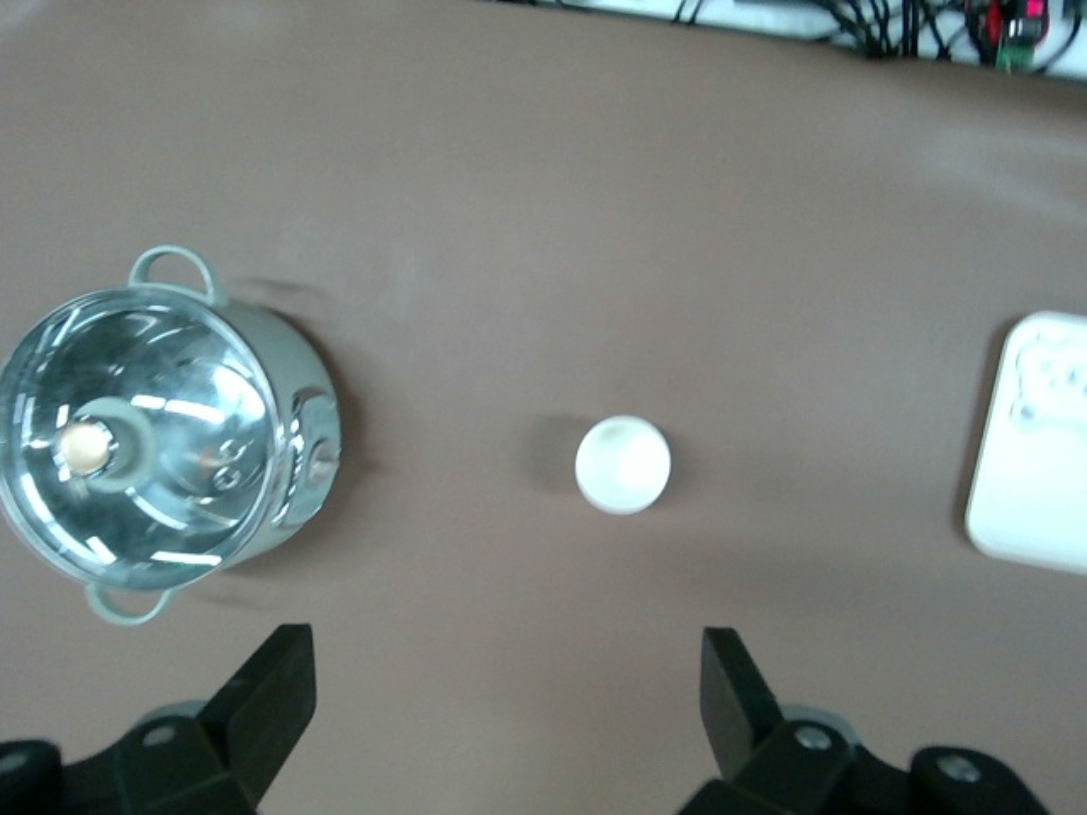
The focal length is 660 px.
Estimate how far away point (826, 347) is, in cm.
61.0
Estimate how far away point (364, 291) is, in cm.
63.4
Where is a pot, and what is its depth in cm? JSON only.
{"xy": [172, 416], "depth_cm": 59.2}
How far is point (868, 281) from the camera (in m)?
0.605
